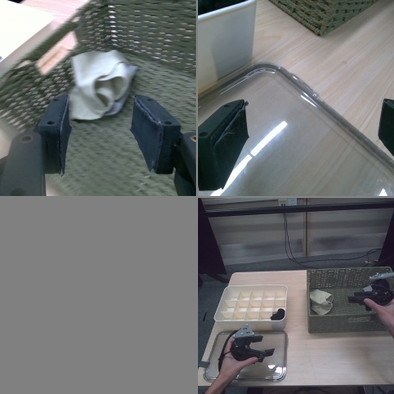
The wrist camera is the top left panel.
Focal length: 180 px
Would you mind estimating how wide the cloth at (x=100, y=83) is? 7.9 cm
